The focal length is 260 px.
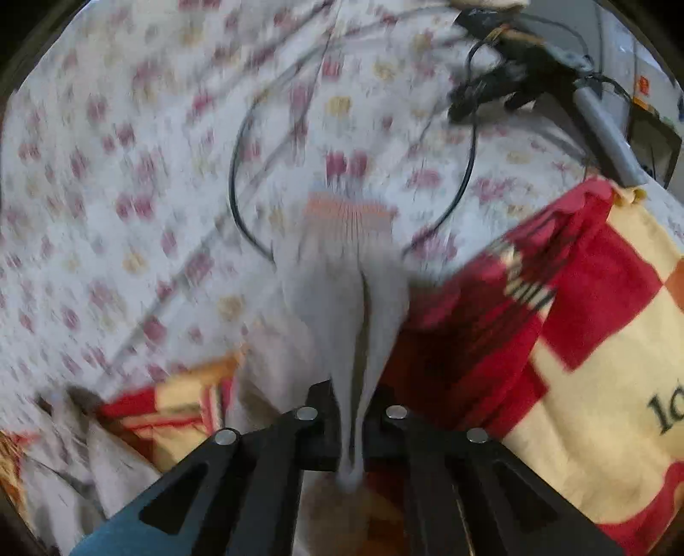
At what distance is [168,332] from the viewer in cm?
19.4

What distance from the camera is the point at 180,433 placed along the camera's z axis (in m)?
0.186

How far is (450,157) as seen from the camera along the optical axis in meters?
0.217

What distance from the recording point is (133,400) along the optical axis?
0.197 m

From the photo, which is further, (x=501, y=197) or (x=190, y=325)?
(x=190, y=325)

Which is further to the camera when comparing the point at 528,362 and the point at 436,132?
the point at 436,132

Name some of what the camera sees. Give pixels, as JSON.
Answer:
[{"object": "black cable", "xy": [232, 179]}]

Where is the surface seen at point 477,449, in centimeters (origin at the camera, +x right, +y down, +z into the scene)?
(4.0, 4.8, 6.3)

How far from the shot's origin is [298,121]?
0.605 ft

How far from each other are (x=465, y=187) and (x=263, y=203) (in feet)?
0.547

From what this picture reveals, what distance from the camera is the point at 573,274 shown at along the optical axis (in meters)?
0.102

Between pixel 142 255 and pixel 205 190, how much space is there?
3.23 inches

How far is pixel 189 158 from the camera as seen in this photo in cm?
18.1

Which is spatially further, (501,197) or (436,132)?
(436,132)

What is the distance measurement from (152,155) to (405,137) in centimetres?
24.4

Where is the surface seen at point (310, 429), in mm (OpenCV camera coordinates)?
(-12, 45, 79)

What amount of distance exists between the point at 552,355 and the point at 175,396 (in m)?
0.294

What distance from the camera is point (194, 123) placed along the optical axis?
0.178 m
